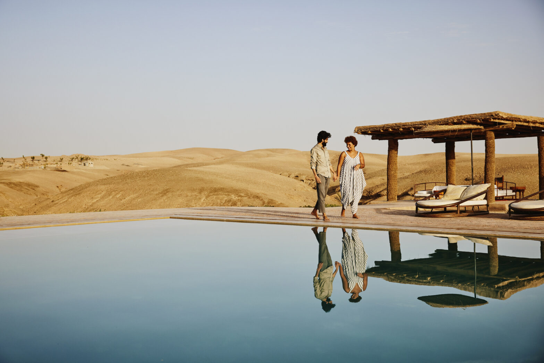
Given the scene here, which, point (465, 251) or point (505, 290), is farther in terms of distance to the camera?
point (465, 251)

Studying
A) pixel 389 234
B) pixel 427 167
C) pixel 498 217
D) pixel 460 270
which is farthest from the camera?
pixel 427 167

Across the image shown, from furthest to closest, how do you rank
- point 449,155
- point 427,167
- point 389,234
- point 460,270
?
point 427,167 → point 449,155 → point 389,234 → point 460,270

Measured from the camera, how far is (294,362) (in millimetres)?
2490

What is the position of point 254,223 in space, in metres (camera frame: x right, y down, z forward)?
(-0.42, 1.00, 9.90)

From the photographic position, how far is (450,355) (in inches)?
100

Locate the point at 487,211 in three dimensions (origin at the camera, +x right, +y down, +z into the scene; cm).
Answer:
(565, 79, 1093)

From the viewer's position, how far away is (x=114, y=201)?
2308cm

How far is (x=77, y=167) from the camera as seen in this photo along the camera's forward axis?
57250 mm

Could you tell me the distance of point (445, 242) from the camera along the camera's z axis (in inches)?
261

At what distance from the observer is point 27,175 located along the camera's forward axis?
41.2m

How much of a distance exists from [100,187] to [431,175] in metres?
27.0

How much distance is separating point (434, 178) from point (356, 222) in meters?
29.5

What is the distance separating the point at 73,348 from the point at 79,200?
23.9 metres

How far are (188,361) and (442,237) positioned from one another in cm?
577

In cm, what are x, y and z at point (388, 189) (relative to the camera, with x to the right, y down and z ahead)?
(485, 33, 1744)

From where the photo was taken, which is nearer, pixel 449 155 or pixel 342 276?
pixel 342 276

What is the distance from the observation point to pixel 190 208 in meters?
15.7

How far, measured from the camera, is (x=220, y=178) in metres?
26.8

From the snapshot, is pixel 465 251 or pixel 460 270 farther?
pixel 465 251

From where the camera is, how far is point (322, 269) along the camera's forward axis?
4.82 metres

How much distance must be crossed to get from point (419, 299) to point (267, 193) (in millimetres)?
20698

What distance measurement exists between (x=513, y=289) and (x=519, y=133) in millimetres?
15401
